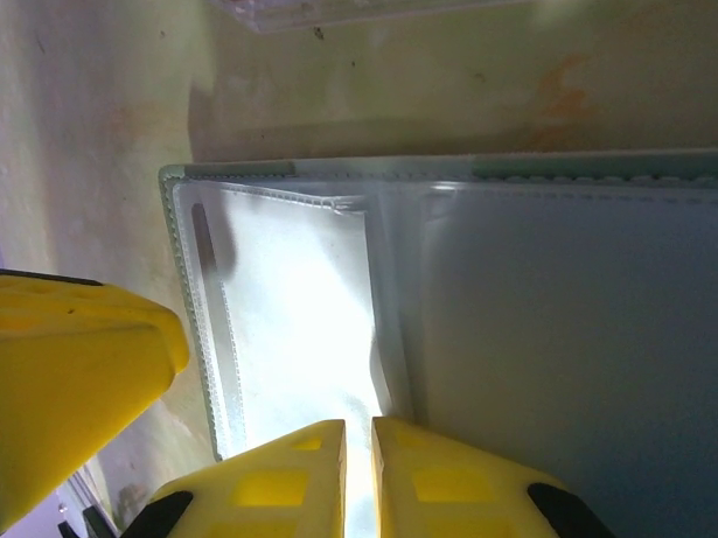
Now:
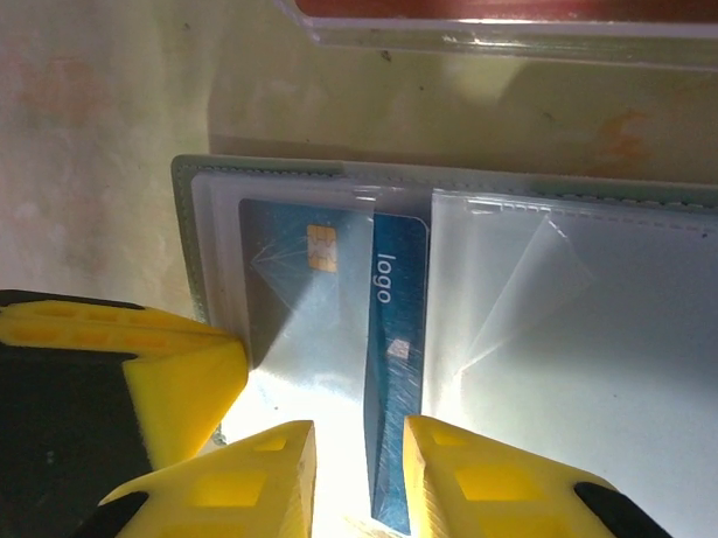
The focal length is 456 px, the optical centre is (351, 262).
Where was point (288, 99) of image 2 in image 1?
[244, 95]
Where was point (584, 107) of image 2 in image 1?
[517, 60]
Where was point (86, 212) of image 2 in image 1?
[113, 225]
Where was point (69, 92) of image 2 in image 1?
[92, 113]
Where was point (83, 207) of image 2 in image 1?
[110, 220]
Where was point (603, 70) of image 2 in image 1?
[533, 10]
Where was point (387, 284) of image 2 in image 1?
moved
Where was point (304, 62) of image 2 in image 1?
[252, 53]
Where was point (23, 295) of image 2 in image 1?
moved
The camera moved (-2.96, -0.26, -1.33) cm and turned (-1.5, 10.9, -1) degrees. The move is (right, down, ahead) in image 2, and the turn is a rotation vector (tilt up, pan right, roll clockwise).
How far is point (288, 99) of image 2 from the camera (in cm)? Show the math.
Match in image 1: (244, 95)
Lens distortion: small
Without the rotation = (244, 95) rotated by (1.5, -10.9, 1) degrees = (149, 67)
Disparity in x = 149 - 288 = -139 px
Pixels from centre = 149 - 351 = -202 px
Depth = (focal length * move right - pixels from centre * move ahead) / disparity = (456 * (-2.96) - (-202) * (-1.33)) / (-139) = (-1349.76 - 268.66) / (-139) = -1618.42 / (-139) = 11.6 cm
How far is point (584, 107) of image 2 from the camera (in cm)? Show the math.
Match in image 1: (517, 60)
Lens distortion: small
Without the rotation = (517, 60) rotated by (1.5, -10.9, 1) degrees = (429, 58)
Disparity in x = 429 - 584 = -155 px
Pixels from centre = 429 - 351 = 78 px
Depth = (focal length * move right - pixels from centre * move ahead) / disparity = (456 * (-2.96) - 78 * (-1.33)) / (-155) = (-1349.76 - (-103.74)) / (-155) = -1246.02 / (-155) = 8.0 cm
